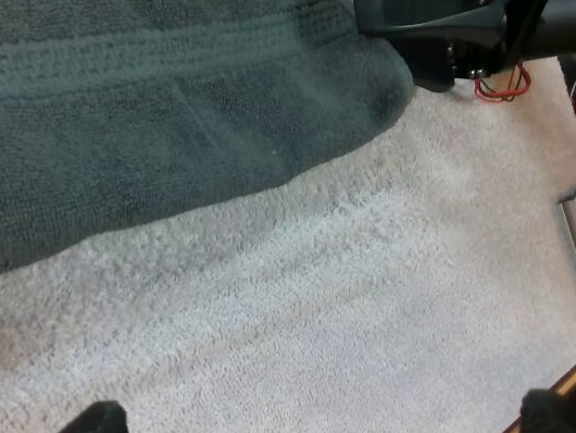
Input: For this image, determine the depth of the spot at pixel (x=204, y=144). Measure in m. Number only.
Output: 0.308
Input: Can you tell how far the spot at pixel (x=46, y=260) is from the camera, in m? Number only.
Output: 0.279
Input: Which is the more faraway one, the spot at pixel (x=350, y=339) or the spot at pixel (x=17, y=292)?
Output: spot at pixel (x=350, y=339)
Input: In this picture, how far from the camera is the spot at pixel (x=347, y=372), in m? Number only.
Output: 0.374
